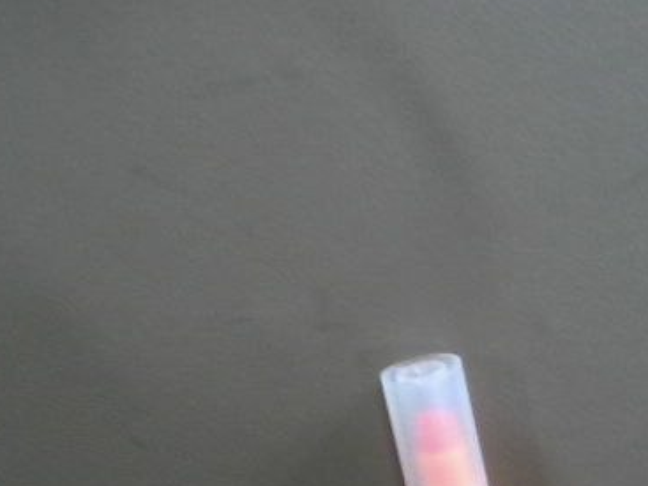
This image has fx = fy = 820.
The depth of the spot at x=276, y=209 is 16 centimetres.
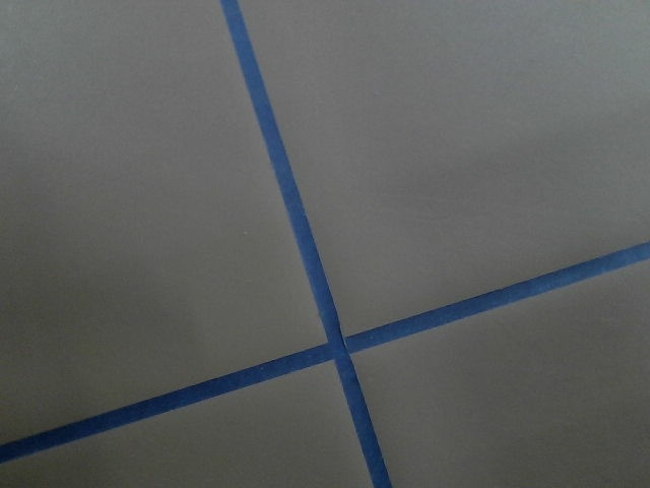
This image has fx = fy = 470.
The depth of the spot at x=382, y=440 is 27 centimetres.
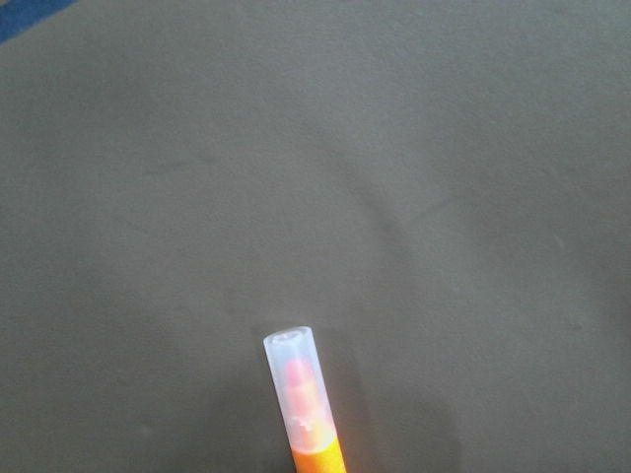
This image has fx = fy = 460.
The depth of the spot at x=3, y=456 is 16 centimetres.
